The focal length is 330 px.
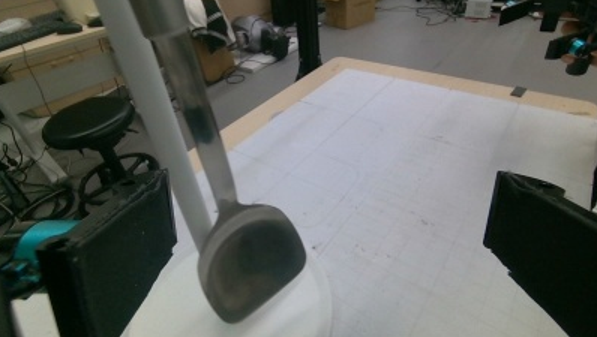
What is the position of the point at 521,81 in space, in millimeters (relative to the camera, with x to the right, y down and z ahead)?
(1396, -546, 2026)

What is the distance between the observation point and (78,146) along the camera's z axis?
3.606 feet

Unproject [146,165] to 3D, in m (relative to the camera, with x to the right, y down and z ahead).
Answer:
(-0.717, -0.014, 1.524)

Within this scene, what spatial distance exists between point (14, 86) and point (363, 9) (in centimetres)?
273.7

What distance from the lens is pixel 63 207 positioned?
1437 millimetres

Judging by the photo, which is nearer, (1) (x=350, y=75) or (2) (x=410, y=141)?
(2) (x=410, y=141)

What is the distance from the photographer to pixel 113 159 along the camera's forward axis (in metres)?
1.281

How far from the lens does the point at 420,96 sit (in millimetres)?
674

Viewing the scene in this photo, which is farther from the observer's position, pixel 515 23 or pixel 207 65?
pixel 515 23

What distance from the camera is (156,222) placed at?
8.1 centimetres

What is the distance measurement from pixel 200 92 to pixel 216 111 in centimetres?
192.5

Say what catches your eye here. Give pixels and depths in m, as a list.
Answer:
- stand (140, 98): 0.183 m
- spatula (251, 270): 0.257 m

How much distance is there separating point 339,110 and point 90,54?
1.668 meters

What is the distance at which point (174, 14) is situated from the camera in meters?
0.138

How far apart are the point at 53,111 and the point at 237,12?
1603 mm

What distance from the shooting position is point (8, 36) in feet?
4.216

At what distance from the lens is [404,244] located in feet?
1.298

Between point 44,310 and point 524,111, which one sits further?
point 524,111
